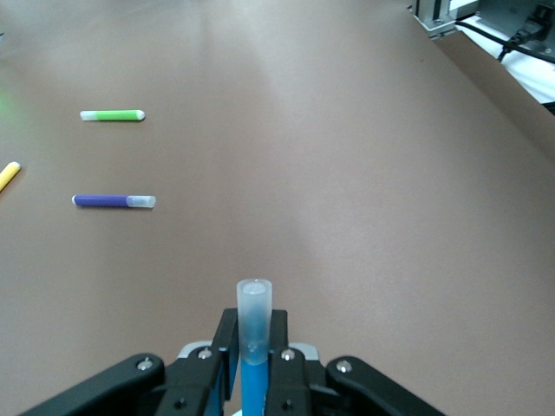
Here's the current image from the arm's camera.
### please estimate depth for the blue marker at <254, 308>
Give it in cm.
The blue marker at <254, 308> sits 14.2 centimetres from the camera.

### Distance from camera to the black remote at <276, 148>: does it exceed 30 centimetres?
I can't answer that: there isn't a black remote in the photo.

